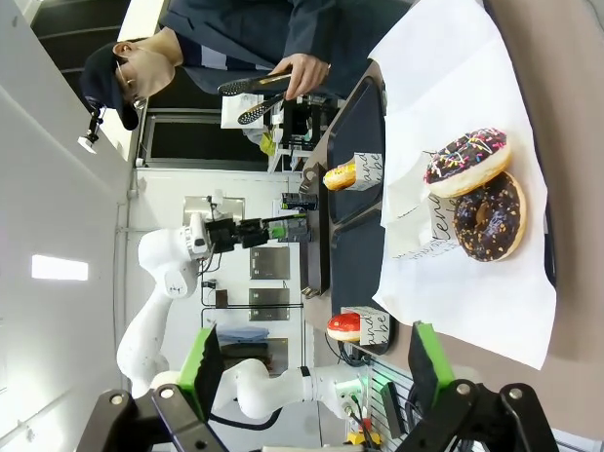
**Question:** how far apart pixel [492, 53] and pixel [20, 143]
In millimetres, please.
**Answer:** 3005

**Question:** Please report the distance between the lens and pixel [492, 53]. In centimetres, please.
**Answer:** 30.2

